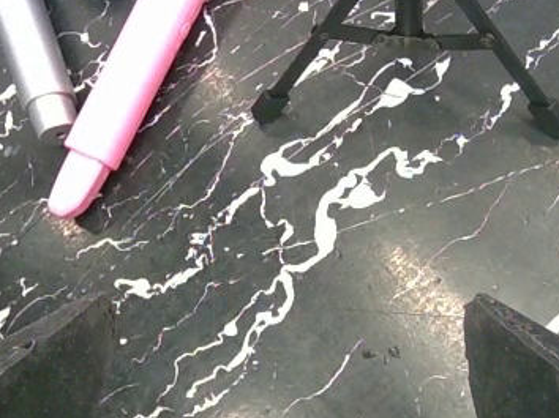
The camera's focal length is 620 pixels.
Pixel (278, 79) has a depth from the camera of 12.9 inches.
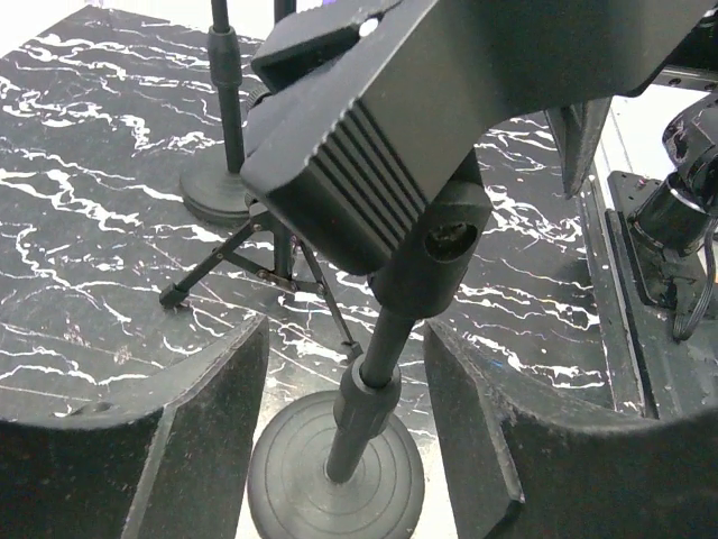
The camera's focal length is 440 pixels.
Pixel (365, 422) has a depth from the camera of 6.9 inches.
